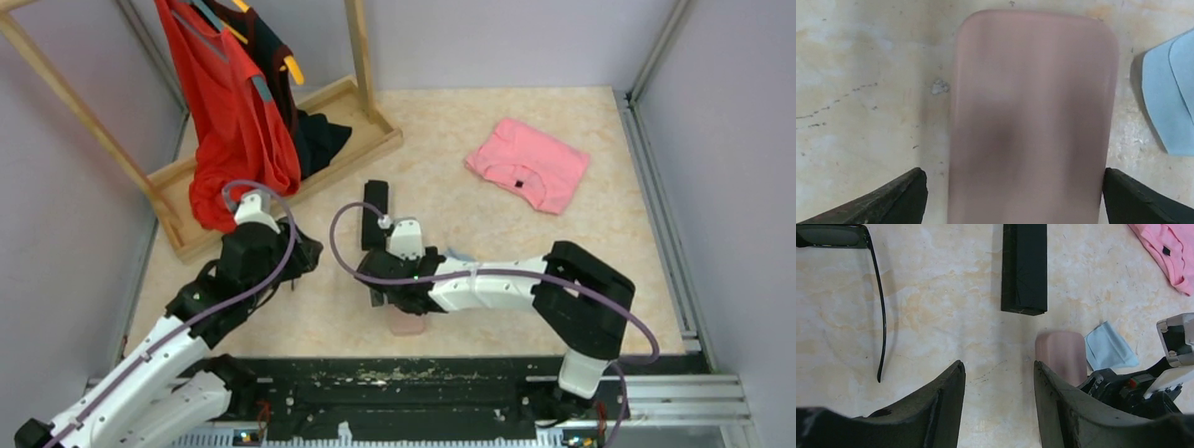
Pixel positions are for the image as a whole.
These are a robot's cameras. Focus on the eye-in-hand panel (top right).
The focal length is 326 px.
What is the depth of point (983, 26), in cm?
13.3
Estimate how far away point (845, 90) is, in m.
0.166
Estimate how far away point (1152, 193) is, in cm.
11.0
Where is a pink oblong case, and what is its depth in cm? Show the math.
Position in the image: (1026, 177)
Endpoints: (949, 166), (1103, 176)
Size in pixels = sqrt((1103 - 949)**2 + (176 - 166)**2) = 154 px
Actual size ~ 6.9 cm
Depth = focal length * actual size / size in pixels = 326 * 6.9 / 154 = 14.6 cm
